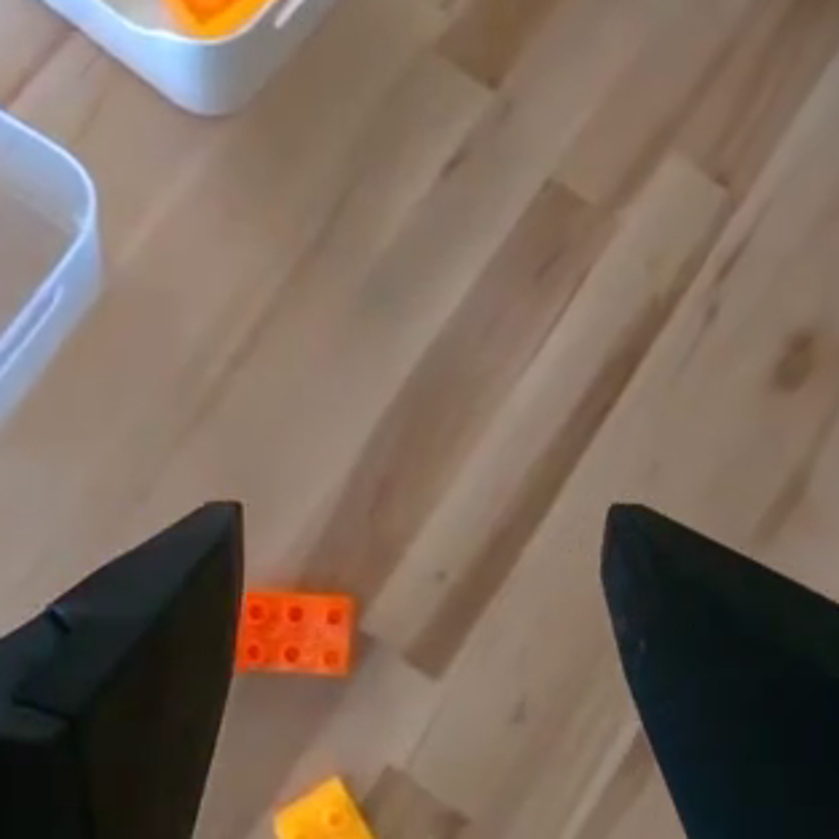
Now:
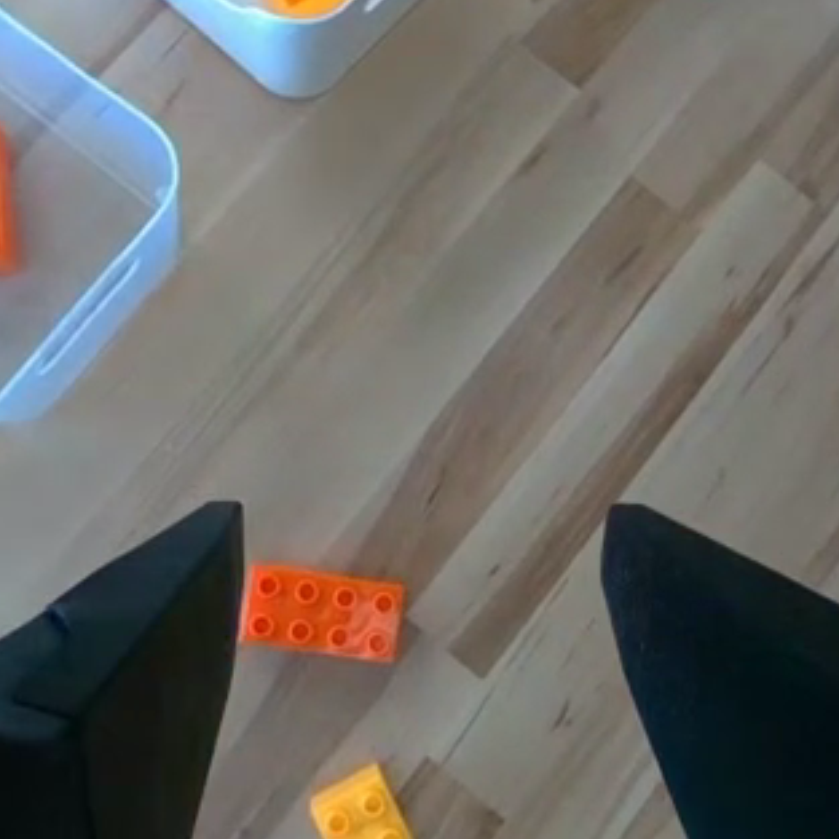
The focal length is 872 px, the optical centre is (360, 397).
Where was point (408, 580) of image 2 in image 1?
[357, 591]
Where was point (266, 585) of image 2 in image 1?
hidden
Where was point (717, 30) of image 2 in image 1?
[623, 27]
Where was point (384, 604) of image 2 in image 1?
[335, 617]
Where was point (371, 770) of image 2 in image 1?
[332, 784]
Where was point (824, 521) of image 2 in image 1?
[758, 500]
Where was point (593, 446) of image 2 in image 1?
[531, 444]
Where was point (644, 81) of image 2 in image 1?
[556, 81]
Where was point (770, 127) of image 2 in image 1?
[681, 119]
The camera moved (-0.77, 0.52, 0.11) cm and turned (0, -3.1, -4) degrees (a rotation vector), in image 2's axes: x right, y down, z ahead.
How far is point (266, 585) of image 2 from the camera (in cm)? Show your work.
In image 1: hidden, so can't triangulate
Depth ≈ 35.4 cm
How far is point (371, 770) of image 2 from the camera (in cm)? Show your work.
In image 1: (332, 784)
Lens distortion: small
Corrected for the turn = (332, 784) rotated by (0, 3.1, 4) degrees = (352, 782)
Disparity in x = 352 - 371 = -19 px
Pixels from centre = 352 - 360 = -8 px
Depth = (focal length · move right - pixels from centre · move ahead) / disparity = (872 · (-0.77) - (-8) · 0.11) / (-19) = (-671.44 - (-0.88)) / (-19) = -670.56 / (-19) = 35.3 cm
